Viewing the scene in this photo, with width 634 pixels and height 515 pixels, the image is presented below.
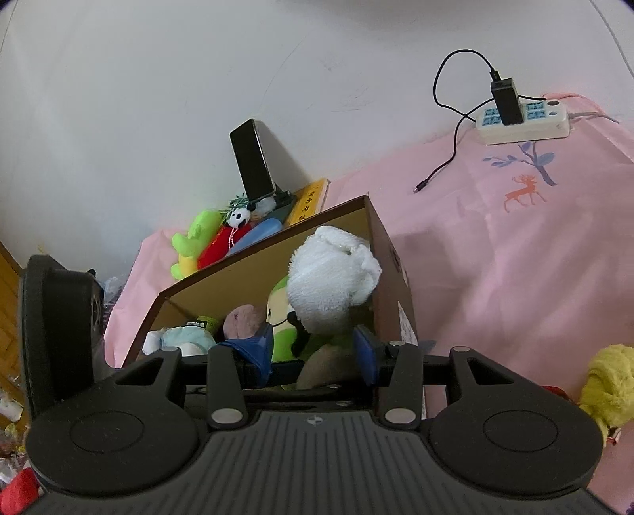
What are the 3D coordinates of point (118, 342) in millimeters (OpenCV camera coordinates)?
(-499, 211, 596)

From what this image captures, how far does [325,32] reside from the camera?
0.402 m

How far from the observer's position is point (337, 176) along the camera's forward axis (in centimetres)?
60.4

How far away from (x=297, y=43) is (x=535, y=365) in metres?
0.562

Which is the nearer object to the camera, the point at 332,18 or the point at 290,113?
the point at 332,18

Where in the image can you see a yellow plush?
[610,384]

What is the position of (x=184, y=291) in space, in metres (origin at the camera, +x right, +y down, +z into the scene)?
(-0.177, 0.044, 0.364)

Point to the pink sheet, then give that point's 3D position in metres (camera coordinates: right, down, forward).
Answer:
[515,257], at (0.191, -0.001, 0.238)

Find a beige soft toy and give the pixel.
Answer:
(329,364)

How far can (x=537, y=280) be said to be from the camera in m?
0.208

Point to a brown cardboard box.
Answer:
[390,257]

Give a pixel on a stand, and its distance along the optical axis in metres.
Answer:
[283, 199], 0.618 metres

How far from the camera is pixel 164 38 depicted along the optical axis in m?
0.423

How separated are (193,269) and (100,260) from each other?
0.746 m

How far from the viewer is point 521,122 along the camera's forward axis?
0.328 m

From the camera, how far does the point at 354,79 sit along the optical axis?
0.457 meters

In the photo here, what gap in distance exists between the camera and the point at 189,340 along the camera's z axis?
29.6 centimetres

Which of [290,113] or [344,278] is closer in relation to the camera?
[344,278]

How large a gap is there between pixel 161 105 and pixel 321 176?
405 mm

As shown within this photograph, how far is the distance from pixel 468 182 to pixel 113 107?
0.792 metres

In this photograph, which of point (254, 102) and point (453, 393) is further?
point (254, 102)

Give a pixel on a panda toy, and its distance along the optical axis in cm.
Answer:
[239,216], 58.9 cm

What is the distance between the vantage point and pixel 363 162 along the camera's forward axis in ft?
1.870
